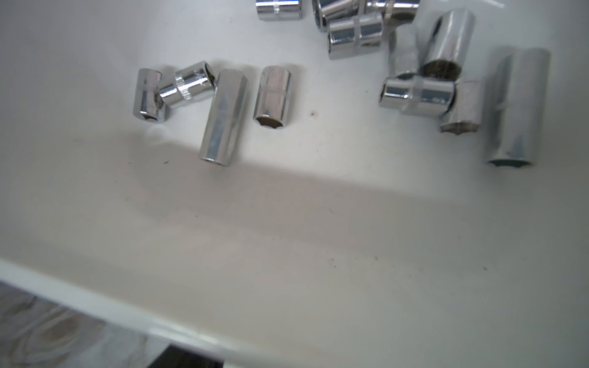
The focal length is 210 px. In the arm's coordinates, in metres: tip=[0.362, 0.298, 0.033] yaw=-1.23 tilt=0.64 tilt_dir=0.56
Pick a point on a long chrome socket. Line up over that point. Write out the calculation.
Long chrome socket: pixel (224, 123)
Going straight down, the gripper lands at: (295, 290)
Gap right in the image ≈ -0.038 m
Gap up in the image ≈ 0.082 m
Image right, in the arm's axes = (cos(yaw), sin(yaw)) = (cos(-1.23), sin(-1.23)) = (0.334, -0.942)
Image up, in the arm's axes = (-sin(yaw), cos(yaw)) = (0.942, 0.334)
Move = gap right × image right + gap up × image up = -0.038 × (0.334, -0.942) + 0.082 × (0.942, 0.334) = (0.065, 0.063) m
New position = tip + move = (0.362, 0.298) + (0.065, 0.063) = (0.427, 0.361) m
Length of the move = √(0.065² + 0.063²) = 0.091 m
Lined up before the move (within 0.02 m)? 0.091 ≥ 0.02, so no
